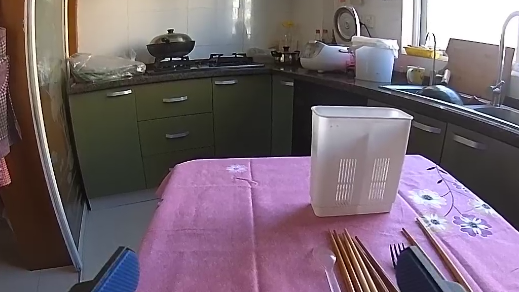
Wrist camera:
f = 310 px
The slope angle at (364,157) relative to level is 88°.
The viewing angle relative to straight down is 71°.
